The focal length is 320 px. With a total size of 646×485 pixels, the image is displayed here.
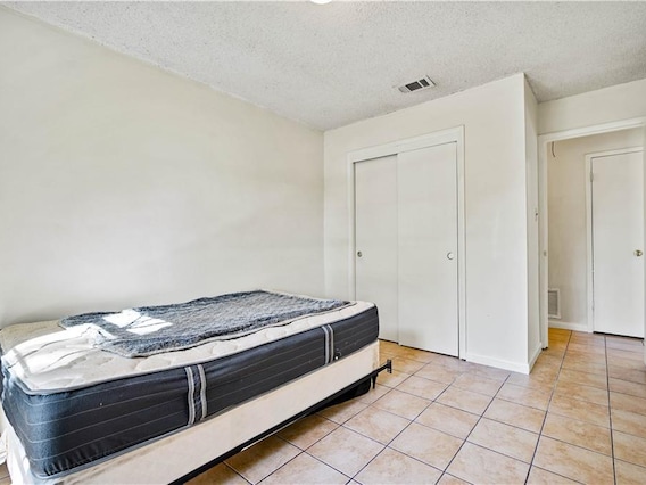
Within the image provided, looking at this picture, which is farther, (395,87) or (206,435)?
(395,87)

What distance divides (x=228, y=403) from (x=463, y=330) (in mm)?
2306

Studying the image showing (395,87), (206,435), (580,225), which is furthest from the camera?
(580,225)

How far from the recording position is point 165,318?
2100 millimetres

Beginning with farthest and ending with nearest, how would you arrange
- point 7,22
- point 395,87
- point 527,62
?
point 395,87 > point 527,62 > point 7,22

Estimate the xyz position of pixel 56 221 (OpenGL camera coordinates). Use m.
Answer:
(-1.69, 0.13, -2.08)

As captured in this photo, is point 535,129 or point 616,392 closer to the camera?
point 616,392

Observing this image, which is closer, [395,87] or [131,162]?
[131,162]

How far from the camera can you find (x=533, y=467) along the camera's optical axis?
1494 millimetres

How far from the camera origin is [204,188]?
2.85m

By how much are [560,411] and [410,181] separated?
7.37 ft

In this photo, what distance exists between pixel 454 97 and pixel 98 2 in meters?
2.77

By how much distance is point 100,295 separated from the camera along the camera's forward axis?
225cm

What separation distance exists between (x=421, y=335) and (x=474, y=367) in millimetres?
594

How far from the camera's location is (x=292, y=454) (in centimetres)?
165

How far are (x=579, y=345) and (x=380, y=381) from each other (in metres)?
2.33

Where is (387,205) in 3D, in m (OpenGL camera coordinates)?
(0.73, 0.42, -3.60)

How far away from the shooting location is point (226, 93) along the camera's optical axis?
3.01 metres

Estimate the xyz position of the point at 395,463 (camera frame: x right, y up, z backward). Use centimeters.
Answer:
(36, -108, -156)

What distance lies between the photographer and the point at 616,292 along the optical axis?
3522 mm

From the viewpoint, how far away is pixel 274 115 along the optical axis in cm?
348

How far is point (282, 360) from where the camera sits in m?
1.65

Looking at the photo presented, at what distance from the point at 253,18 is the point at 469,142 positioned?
205 centimetres
